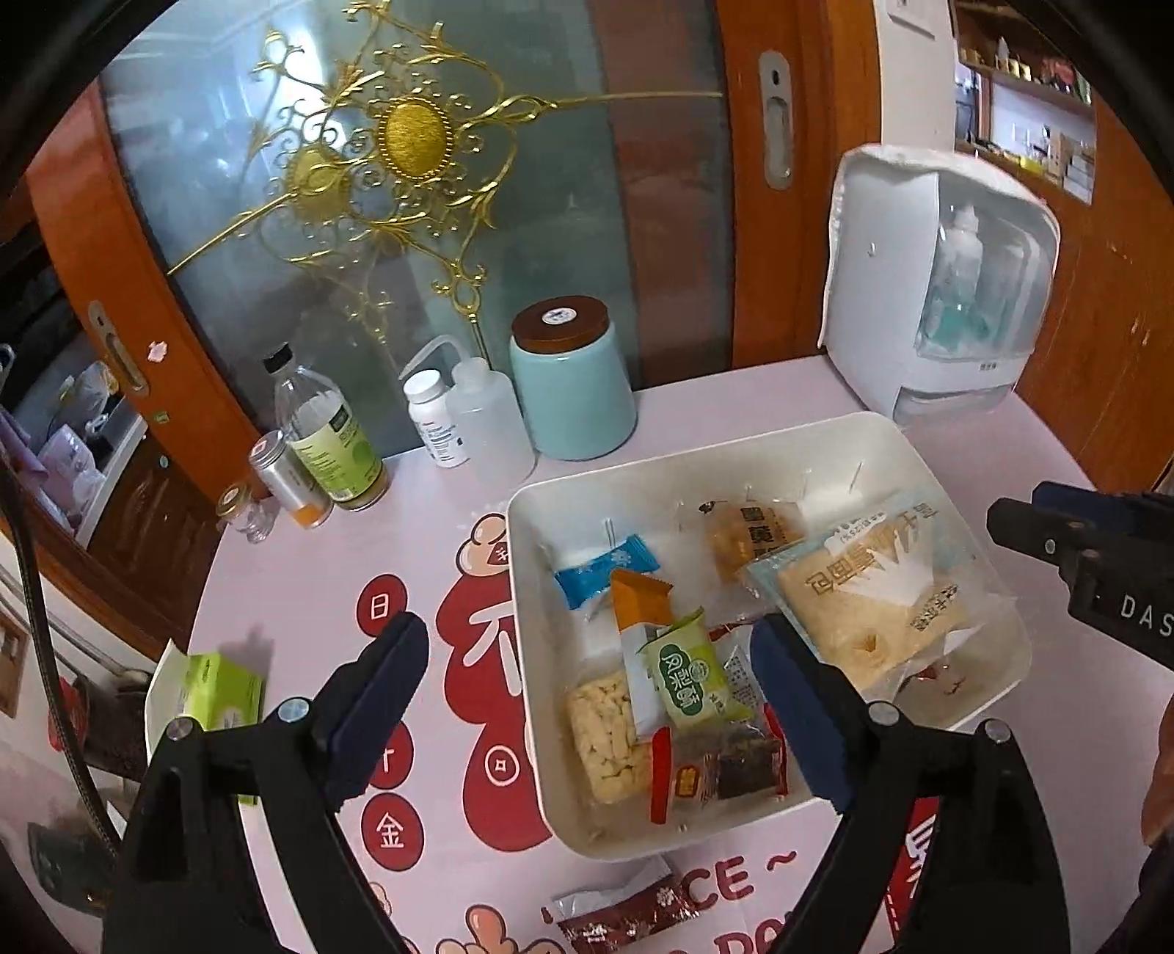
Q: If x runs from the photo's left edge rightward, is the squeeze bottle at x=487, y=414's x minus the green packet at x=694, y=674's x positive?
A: no
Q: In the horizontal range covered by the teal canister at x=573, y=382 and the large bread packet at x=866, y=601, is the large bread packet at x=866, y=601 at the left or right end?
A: right
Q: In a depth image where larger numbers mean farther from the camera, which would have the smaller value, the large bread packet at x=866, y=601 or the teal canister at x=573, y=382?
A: the large bread packet
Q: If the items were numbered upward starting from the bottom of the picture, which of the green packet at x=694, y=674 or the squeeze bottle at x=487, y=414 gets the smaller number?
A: the green packet
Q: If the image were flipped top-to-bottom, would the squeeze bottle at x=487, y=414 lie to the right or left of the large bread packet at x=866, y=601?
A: left
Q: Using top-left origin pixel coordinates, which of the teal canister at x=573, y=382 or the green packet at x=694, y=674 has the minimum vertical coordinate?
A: the teal canister
